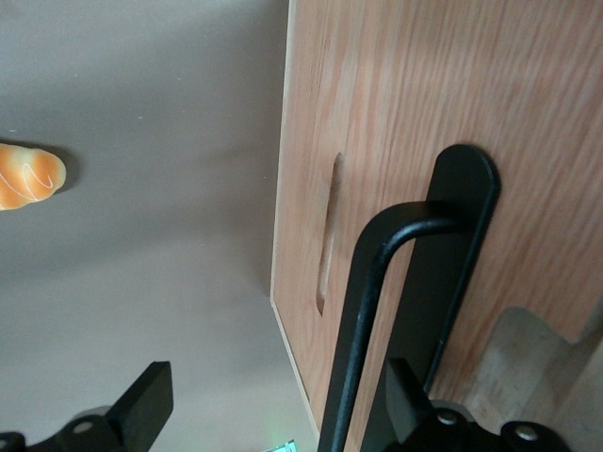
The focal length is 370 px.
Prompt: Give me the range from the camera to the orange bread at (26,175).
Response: The distance between the lens and the orange bread at (26,175) is 29.0 centimeters.

